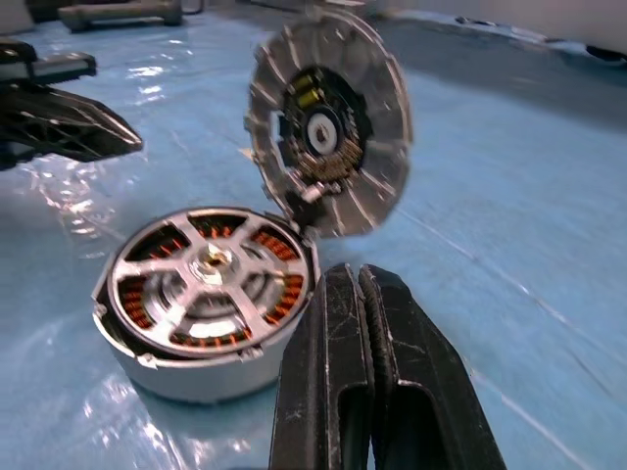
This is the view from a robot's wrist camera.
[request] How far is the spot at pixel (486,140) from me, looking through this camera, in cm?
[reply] ~31.5 cm
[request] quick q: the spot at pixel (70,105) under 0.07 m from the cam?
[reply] no
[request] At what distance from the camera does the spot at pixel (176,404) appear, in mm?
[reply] ~152 mm
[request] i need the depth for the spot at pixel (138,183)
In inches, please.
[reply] ~11.0 in
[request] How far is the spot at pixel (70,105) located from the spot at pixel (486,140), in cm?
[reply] ~29.4 cm
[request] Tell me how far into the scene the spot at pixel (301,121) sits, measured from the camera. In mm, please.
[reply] ~172 mm
